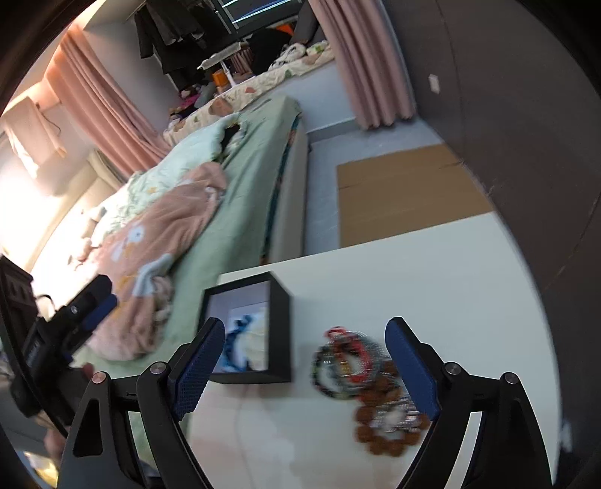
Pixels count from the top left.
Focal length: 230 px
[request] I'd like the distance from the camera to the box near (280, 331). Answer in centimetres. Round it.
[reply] 23
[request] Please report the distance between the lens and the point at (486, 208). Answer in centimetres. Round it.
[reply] 70
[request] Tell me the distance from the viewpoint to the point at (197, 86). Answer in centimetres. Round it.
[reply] 179
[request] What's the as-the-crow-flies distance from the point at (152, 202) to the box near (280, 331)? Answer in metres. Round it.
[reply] 0.85
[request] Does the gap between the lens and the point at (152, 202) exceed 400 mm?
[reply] Yes
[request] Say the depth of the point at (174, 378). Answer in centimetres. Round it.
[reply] 6
